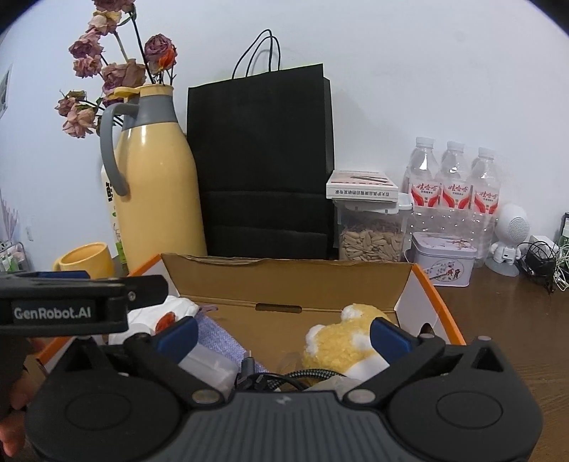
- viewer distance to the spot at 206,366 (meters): 0.17
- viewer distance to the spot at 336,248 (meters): 0.43
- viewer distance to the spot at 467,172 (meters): 0.38
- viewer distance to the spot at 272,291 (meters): 0.32
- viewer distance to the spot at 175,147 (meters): 0.32
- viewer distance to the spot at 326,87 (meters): 0.34
